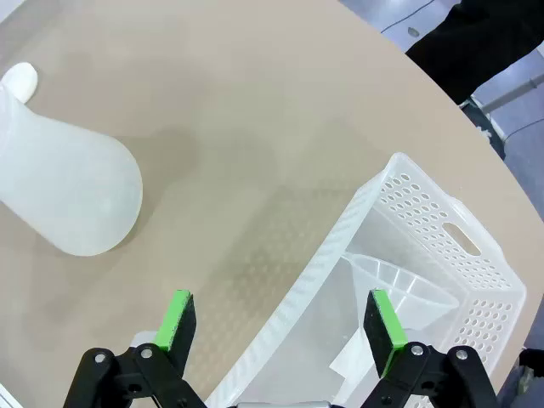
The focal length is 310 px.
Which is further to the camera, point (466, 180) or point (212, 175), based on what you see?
point (466, 180)

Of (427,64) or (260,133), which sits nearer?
(260,133)

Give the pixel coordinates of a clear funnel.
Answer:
(399, 285)

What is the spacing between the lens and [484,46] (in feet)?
2.060

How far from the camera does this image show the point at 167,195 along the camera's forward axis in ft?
0.839

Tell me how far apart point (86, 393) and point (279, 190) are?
0.227 metres

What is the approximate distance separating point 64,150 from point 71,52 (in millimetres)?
211

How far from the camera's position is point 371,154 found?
29.8 cm

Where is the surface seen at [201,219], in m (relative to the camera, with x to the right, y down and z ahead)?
(-0.062, 0.010, 0.258)

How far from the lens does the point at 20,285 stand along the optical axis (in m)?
0.215

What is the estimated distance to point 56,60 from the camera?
250 mm

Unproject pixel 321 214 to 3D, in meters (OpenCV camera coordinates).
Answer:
(0.043, 0.006, 0.278)

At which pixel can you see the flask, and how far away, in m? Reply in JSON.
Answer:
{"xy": [68, 195], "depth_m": 0.154}

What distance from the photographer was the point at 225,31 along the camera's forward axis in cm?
28.9

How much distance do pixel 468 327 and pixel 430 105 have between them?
262mm

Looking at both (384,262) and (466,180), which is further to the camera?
(466,180)

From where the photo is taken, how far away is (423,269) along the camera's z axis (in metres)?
0.292

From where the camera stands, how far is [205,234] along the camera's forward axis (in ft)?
0.843

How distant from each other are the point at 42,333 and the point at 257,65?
0.339 m
